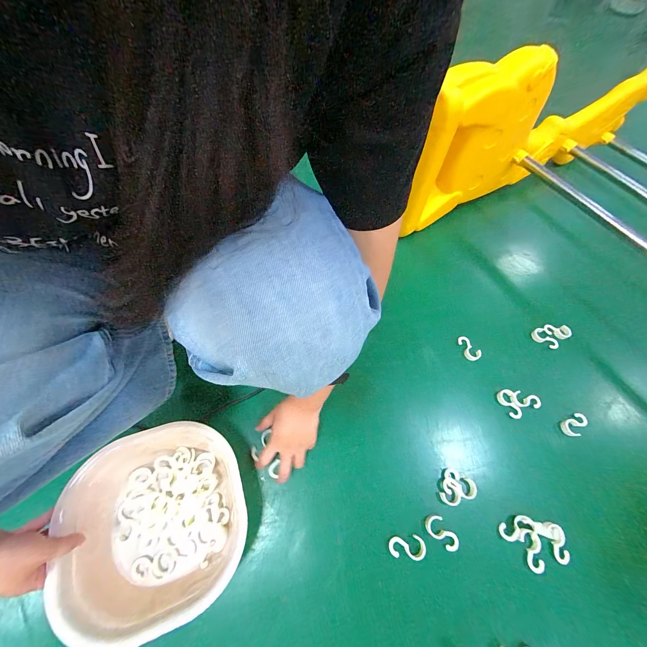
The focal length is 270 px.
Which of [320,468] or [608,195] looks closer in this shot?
[320,468]

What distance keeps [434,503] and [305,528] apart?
0.228 m

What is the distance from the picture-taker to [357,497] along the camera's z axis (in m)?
0.489

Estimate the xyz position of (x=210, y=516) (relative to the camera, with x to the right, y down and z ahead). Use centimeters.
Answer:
(-18.4, 31.4, 44.8)

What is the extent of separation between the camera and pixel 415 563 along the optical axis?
1.452 ft

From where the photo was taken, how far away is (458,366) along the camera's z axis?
630 millimetres

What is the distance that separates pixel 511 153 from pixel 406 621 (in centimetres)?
100.3

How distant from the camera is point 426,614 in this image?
1.360 ft

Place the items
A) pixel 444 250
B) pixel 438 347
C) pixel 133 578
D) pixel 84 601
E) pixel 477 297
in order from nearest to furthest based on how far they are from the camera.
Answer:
1. pixel 84 601
2. pixel 133 578
3. pixel 438 347
4. pixel 477 297
5. pixel 444 250

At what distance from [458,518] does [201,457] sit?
0.455m

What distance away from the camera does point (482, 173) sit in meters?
0.720

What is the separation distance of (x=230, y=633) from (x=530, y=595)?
46.2 cm

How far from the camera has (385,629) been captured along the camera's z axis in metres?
0.403

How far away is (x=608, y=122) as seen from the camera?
0.876m

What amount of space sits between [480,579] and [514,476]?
176 mm

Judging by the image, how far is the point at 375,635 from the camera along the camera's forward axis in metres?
0.399

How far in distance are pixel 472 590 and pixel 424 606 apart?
3.28 inches

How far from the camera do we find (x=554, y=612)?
0.431 m

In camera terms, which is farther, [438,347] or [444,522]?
[438,347]

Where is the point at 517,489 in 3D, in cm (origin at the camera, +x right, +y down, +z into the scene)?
(34.8, 29.7, 49.3)

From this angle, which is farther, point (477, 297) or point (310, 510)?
point (477, 297)

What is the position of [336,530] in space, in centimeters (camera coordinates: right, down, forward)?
(2.3, 34.8, 46.2)

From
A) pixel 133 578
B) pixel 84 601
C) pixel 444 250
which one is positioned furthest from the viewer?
pixel 444 250
